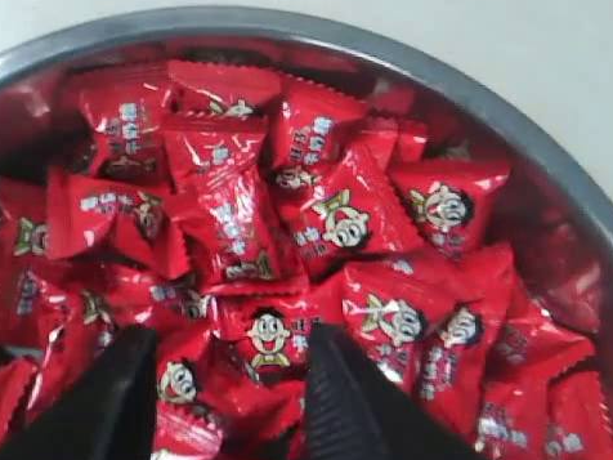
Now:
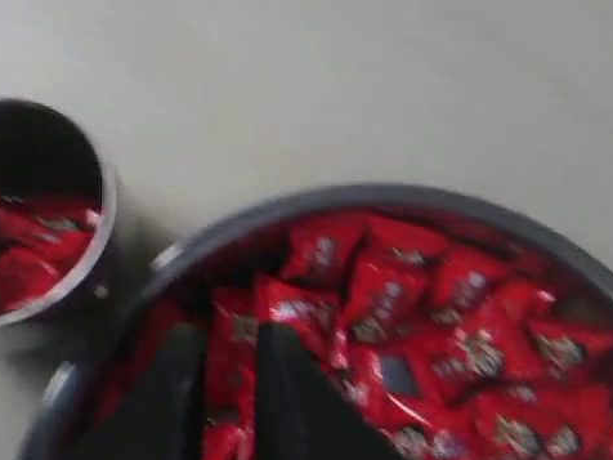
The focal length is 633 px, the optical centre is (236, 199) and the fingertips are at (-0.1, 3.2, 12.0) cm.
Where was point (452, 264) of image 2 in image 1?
[293, 111]
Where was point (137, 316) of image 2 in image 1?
out of view
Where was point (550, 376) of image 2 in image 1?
[431, 242]
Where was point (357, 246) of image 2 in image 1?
[167, 110]
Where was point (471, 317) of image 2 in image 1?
[325, 176]
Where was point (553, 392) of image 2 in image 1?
[436, 261]
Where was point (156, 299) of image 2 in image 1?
out of view
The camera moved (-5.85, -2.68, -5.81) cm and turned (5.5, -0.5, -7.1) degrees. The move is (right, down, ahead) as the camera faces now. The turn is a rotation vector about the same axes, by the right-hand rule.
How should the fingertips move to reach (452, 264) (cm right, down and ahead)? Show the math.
Match in image 1: (293, 111)
Lens distortion: small
Without the rotation = (293, 111) rotated by (-5.5, 0.5, 7.1) degrees = (305, 180)
Parallax in x = 305 - 452 = -147 px
Pixels from centre = 305 - 236 = 69 px
Depth = (focal length · move right - pixels from centre · move ahead) / parallax = (633 · (-5.85) - 69 · (-5.81)) / (-147) = (-3703.05 - (-400.89)) / (-147) = -3302.16 / (-147) = 22.5 cm
Right of the camera = (x - centre x) · depth / focal length = (452 - 236) · 22.5 / 633 = 7.7 cm
Down from the camera = (y - centre y) · depth / focal length = (264 - 199) · 22.5 / 633 = 2.3 cm
From the fingertips = (right, down, depth) - fingertips = (7.7, 2.3, 22.5) - (-0.1, 3.2, 12.0) = (7.8, -0.9, 10.5) cm
Between the fingers? no
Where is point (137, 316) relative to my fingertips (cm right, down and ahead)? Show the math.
Match in image 1: out of view, so can't triangulate
Depth ≈ 20.4 cm
Right of the camera = (x - centre x) · depth / focal length = (137 - 236) · 20.4 / 633 = -3.2 cm
Down from the camera = (y - centre y) · depth / focal length = (316 - 199) · 20.4 / 633 = 3.8 cm
From the fingertips = (right, down, depth) - fingertips = (-3.2, 3.8, 20.4) - (-0.1, 3.2, 12.0) = (-3.1, 0.6, 8.4) cm
Between the fingers? no
